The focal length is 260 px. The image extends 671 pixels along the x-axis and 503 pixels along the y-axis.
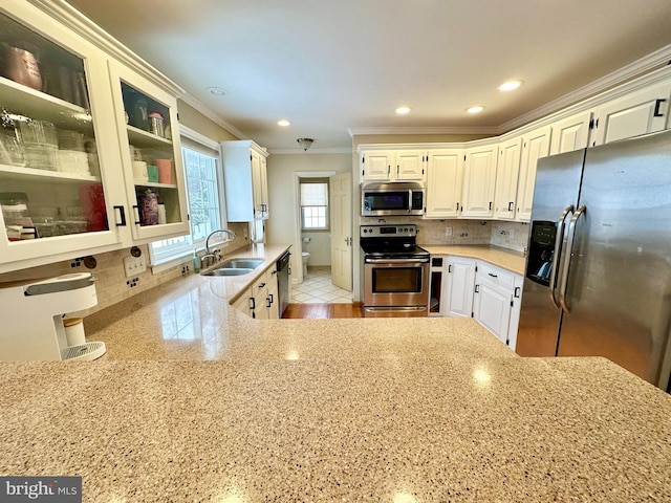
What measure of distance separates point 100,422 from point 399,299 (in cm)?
287

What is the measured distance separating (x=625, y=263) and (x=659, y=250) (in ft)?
0.45

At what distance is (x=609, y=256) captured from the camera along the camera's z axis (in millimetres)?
1351

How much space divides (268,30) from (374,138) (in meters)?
2.16

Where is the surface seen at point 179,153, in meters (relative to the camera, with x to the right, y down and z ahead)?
(-1.01, -0.64, 1.68)

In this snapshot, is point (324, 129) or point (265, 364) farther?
point (324, 129)

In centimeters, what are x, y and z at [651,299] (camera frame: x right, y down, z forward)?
(147, 22, 120)

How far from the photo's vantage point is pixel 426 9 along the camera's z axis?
1.31 meters

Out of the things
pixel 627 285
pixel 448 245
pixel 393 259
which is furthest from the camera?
pixel 448 245

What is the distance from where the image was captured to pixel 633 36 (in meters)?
1.51

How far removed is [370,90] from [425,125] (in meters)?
1.32

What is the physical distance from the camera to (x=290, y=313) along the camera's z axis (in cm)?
362

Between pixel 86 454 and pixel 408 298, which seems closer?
pixel 86 454

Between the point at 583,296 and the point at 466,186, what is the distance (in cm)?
197

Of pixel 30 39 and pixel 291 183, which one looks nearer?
pixel 30 39

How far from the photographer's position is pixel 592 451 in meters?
0.42

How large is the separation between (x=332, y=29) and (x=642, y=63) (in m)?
2.12

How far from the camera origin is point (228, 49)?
163cm

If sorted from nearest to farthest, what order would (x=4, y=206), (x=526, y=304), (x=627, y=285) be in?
(x=4, y=206), (x=627, y=285), (x=526, y=304)

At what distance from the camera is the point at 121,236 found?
121cm

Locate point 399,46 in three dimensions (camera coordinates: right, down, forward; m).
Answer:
(0.40, -1.28, 1.61)

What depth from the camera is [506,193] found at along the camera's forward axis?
2.74m

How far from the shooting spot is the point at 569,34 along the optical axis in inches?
58.7
